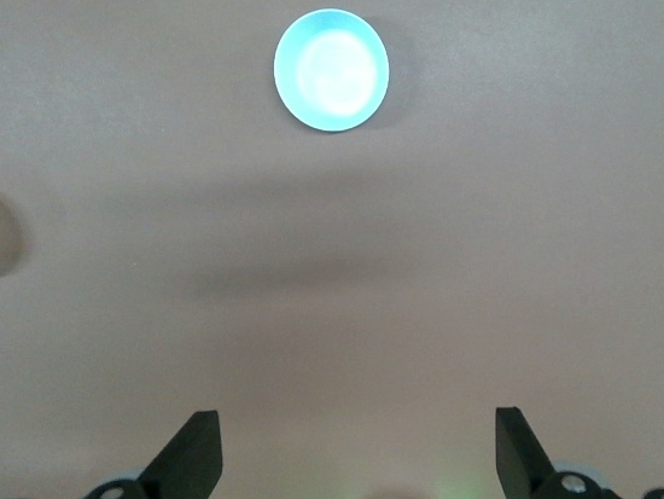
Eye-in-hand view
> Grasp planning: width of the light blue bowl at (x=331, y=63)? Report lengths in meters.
0.123 m
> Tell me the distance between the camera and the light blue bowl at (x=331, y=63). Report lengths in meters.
0.518 m
